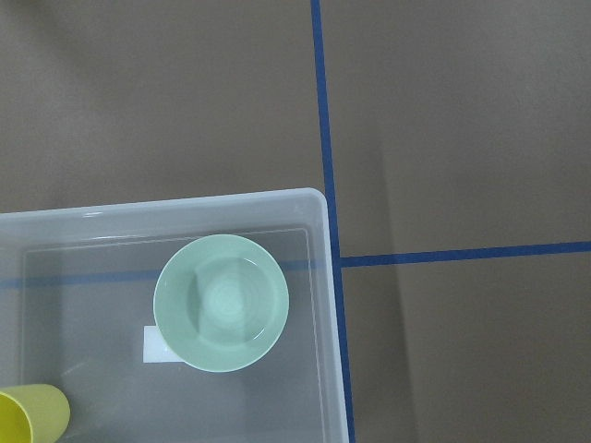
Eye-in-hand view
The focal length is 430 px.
Prompt: How much distance separates the camera from the box at (333, 322)?
Response: 32.4 centimeters.

Prompt: How far away from the viewer does the yellow cup at (32, 415) sit?
Response: 34.1 centimeters.

Prompt: Can you measure the yellow cup at (32, 415) to the box at (333, 322)?
Response: 25.2 centimeters.

Prompt: What is the Euclidean distance between the surface at (424, 344) and the surface at (157, 427)?
Response: 26.4 centimeters.

Prompt: What depth would a depth sensor at the camera report for the surface at (120, 206)?
Response: 33.5 centimeters.

Prompt: Camera distance of the surface at (558, 126)?
Response: 43.9 centimeters.

Prompt: Where along the depth axis is the surface at (318, 297), counting from the camera?
Response: 42.0 centimeters.

Prompt: Tell me the distance between the camera and the surface at (90, 307).
Response: 42.4 centimeters.

